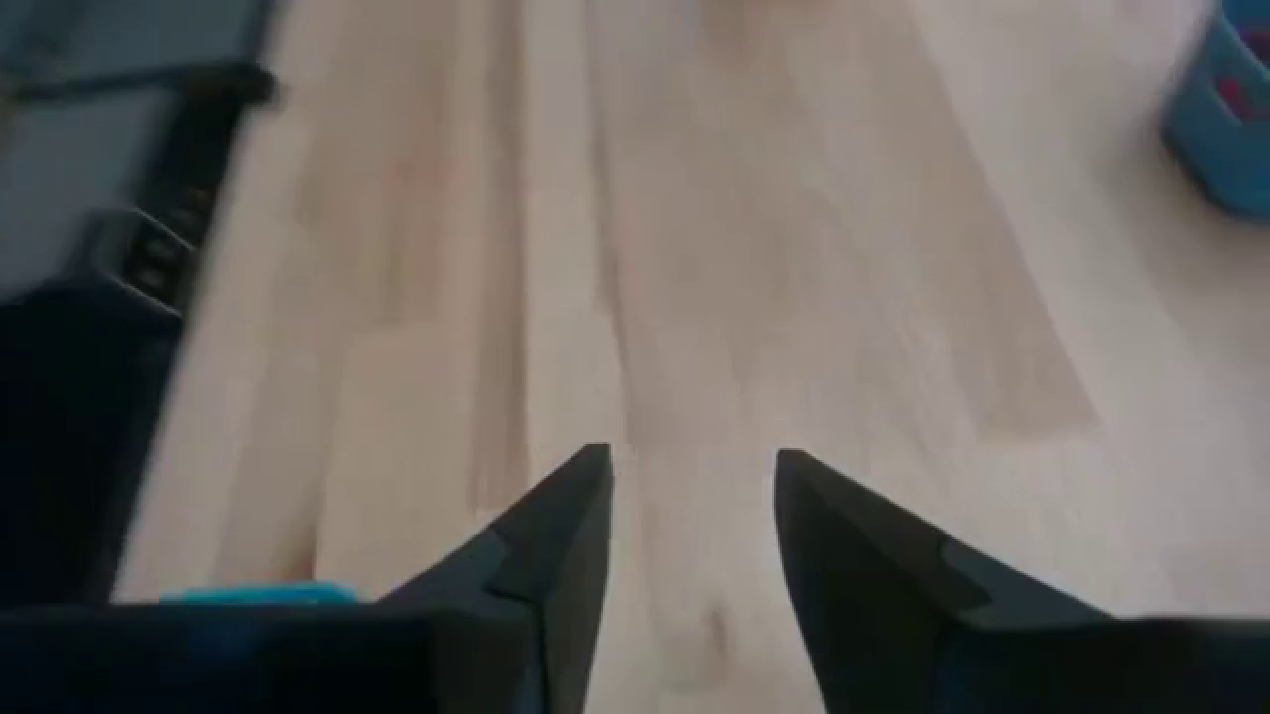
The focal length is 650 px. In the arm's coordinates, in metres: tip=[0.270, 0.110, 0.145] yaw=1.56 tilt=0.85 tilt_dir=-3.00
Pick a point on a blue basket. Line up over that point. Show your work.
Blue basket: at (1219, 110)
Going straight down, the gripper lands at: (733, 593)
Gap right in the image ~ 0.219 m
Gap up in the image ~ 0.189 m
Image right, in the arm's axes = (cos(yaw), sin(yaw)) = (cos(1.56), sin(1.56)) = (0.011, 1.000)
Image up, in the arm's axes = (-sin(yaw), cos(yaw)) = (-1.000, 0.011)
Move = gap right * image right + gap up * image up = 0.219 * (0.011, 1.000) + 0.189 * (-1.000, 0.011) = (-0.187, 0.221) m
Target = tip + move = (0.270, 0.110) + (-0.187, 0.221) = (0.083, 0.331) m
Length of the move = sqrt((-0.187)**2 + 0.221**2) = 0.289 m
Lined up already (within 0.02 m)? 0.289 >= 0.02, so no
